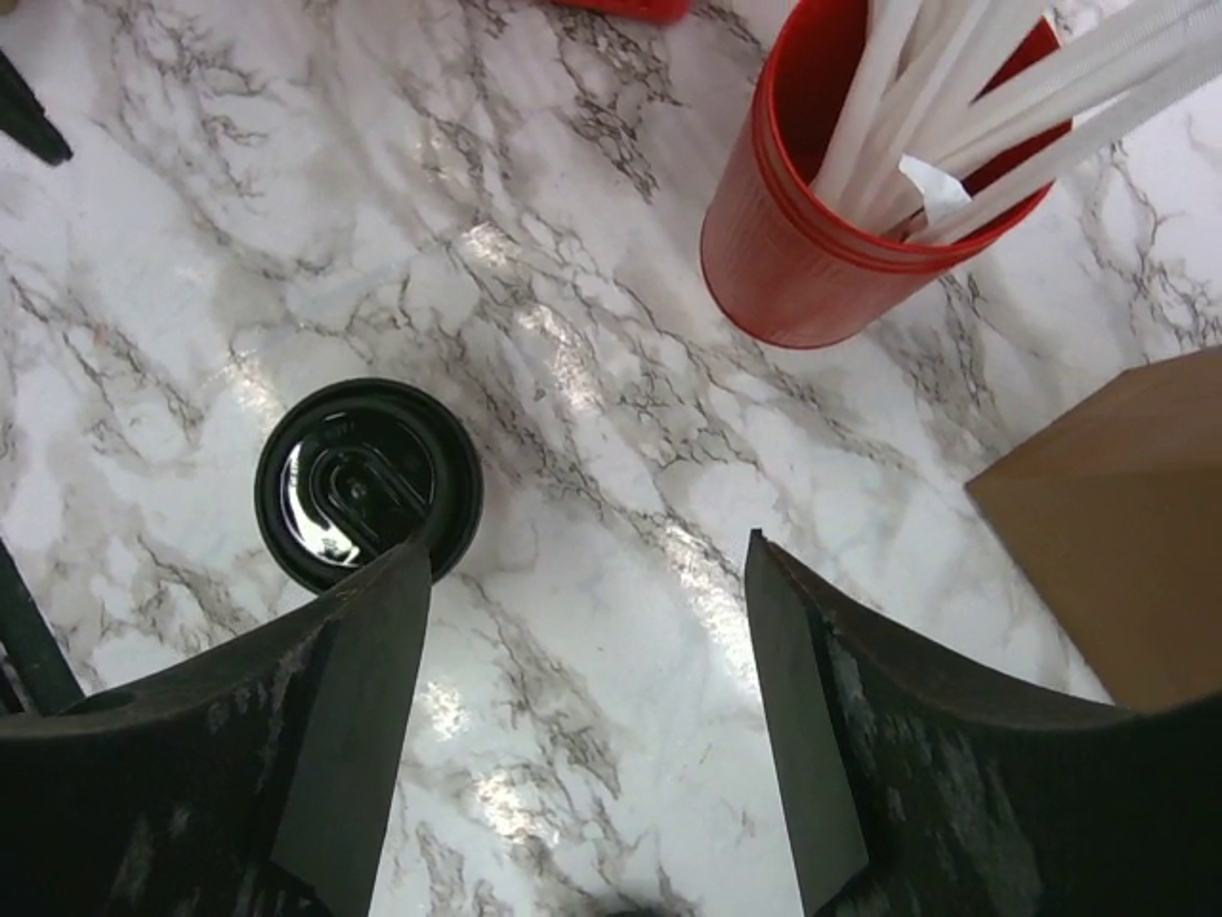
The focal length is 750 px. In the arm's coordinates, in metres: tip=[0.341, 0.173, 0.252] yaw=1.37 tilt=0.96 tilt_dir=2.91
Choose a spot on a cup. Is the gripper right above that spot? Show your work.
Cup: pixel (795, 276)
Where the gripper would land: (582, 544)
Error right in the picture: about 0.086 m
Error up in the picture: about 0.106 m
Picture right, in the arm's axes = (cos(yaw), sin(yaw)) = (cos(1.37), sin(1.37)) = (0.199, 0.980)
Picture up, in the arm's axes = (-sin(yaw), cos(yaw)) = (-0.980, 0.199)
Move = error right * picture right + error up * picture up = 0.086 * (0.199, 0.980) + 0.106 * (-0.980, 0.199) = (-0.087, 0.105) m
Target = tip + move = (0.341, 0.173) + (-0.087, 0.105) = (0.254, 0.278) m
Distance to move = sqrt((-0.087)^2 + 0.105^2) = 0.136 m
Lined up (within 0.02 m)? 0.136 >= 0.02, so no
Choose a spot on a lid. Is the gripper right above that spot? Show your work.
Lid: pixel (371, 467)
Where the gripper would land: (582, 544)
Error right in the picture: about -0.080 m
Error up in the picture: about 0.031 m
Picture right, in the arm's axes = (cos(yaw), sin(yaw)) = (cos(1.37), sin(1.37)) = (0.199, 0.980)
Picture up, in the arm's axes = (-sin(yaw), cos(yaw)) = (-0.980, 0.199)
Move = error right * picture right + error up * picture up = -0.080 * (0.199, 0.980) + 0.031 * (-0.980, 0.199) = (-0.046, -0.072) m
Target = tip + move = (0.341, 0.173) + (-0.046, -0.072) = (0.295, 0.101) m
Distance to move = sqrt((-0.046)^2 + (-0.072)^2) = 0.085 m
Lined up (within 0.02 m)? 0.085 >= 0.02, so no
